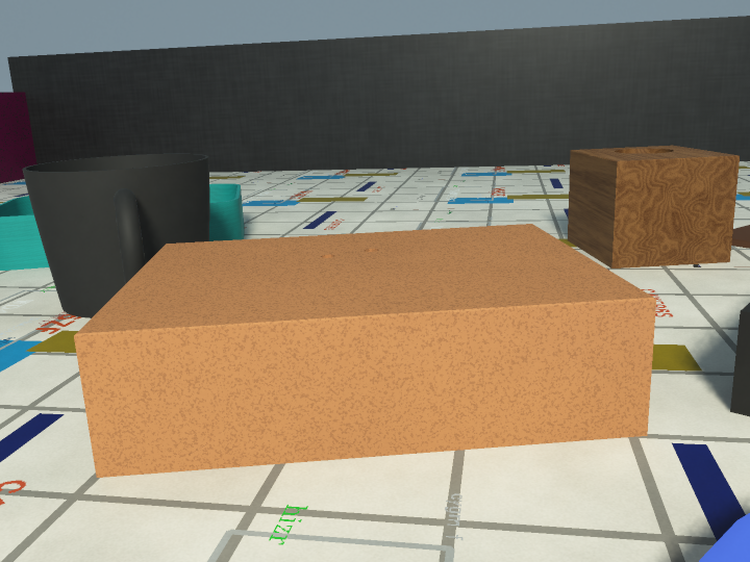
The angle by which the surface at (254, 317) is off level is 1 deg.
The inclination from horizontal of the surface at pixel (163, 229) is 84 deg.
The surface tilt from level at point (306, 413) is 90 deg.
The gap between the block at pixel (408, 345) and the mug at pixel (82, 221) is 11 millimetres.
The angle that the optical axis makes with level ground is 15 deg.
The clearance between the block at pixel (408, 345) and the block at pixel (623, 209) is 105 millimetres.
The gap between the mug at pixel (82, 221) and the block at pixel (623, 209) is 230 millimetres.
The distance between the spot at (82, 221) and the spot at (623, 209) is 294 millimetres.
